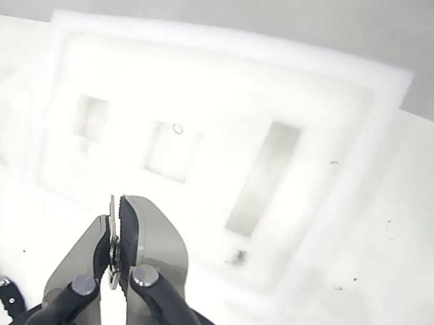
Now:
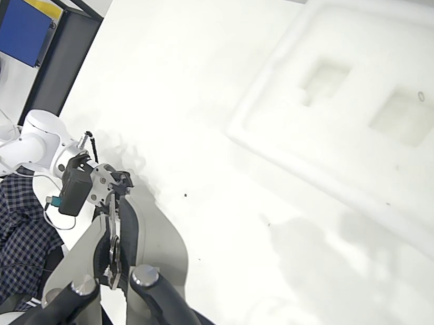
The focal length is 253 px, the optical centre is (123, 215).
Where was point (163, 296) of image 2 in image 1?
on the gripper
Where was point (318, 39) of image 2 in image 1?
[75, 75]
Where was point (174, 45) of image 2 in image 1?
out of view
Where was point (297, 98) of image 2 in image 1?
[75, 145]
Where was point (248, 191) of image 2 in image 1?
[74, 239]
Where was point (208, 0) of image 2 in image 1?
out of view
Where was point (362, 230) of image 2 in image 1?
hidden
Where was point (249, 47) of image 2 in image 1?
[28, 81]
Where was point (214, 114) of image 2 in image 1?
[20, 161]
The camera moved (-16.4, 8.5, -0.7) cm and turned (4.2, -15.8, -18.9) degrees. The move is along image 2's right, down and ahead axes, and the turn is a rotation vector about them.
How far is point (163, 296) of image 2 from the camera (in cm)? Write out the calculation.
Same point in image 1: it moves with the camera, so can't triangulate
Depth ≈ 7.5 cm
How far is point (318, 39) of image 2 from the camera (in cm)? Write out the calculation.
Same point in image 1: (75, 75)
Lens distortion: too large to triangulate
Depth ≈ 27.7 cm
